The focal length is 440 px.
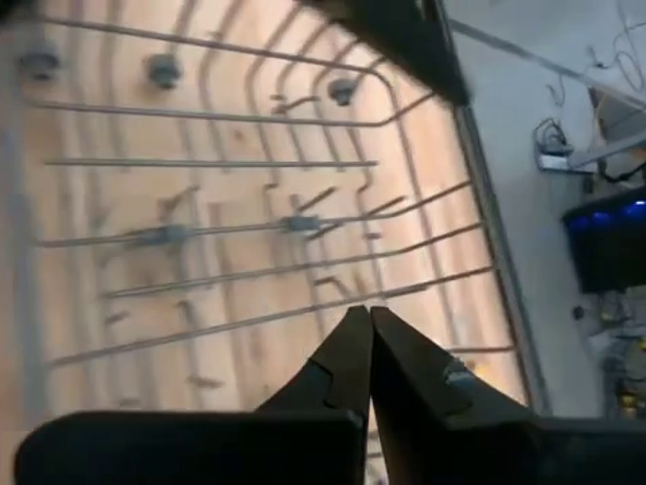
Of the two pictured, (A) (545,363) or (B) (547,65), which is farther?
(B) (547,65)

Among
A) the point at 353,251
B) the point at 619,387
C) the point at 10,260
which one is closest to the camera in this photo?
the point at 10,260

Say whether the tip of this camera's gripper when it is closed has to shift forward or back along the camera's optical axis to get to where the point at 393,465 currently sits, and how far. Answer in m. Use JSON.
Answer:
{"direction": "back", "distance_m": 0.029}

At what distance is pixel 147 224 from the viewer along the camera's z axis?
305 mm

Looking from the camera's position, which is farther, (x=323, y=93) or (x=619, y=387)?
(x=619, y=387)

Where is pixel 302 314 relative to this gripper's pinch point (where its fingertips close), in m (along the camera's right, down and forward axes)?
(-0.029, 0.041, 0.254)

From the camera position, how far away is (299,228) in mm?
378

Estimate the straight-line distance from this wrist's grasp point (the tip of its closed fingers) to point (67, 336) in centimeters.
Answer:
22.9

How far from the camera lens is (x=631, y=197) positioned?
7.126 ft

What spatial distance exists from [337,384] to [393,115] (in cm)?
45.9

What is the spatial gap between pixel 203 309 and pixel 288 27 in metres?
0.284

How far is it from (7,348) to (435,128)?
0.476 m

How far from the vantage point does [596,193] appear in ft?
8.590

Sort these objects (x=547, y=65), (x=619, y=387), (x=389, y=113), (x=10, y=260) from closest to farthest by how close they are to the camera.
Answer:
(x=10, y=260) < (x=389, y=113) < (x=619, y=387) < (x=547, y=65)

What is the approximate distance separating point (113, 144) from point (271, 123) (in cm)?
13.5

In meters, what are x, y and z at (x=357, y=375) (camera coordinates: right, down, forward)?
(0.005, 0.021, 0.069)

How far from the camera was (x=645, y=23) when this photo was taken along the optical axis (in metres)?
3.615

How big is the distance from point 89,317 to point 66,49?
0.606 feet

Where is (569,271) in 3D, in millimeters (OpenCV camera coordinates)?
(1333, 156, 2329)

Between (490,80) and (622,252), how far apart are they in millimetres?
1124

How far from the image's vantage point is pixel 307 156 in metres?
0.400

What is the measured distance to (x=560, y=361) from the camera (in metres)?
2.077

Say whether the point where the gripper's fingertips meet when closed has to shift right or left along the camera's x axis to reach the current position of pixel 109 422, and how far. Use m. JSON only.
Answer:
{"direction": "left", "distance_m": 0.028}

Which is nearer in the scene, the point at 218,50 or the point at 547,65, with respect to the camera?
the point at 218,50

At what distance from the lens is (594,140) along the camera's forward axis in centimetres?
291.6

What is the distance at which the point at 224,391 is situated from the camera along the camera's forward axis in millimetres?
308

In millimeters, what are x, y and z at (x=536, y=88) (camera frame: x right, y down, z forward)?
(1282, -926, 2598)
